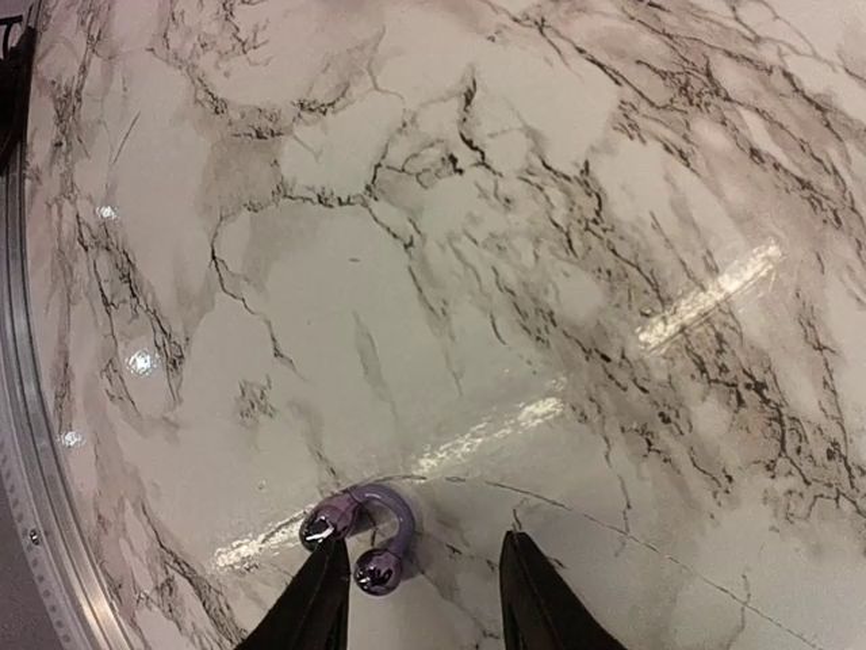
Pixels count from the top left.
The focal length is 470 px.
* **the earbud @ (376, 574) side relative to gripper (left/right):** left
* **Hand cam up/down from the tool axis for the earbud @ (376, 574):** down
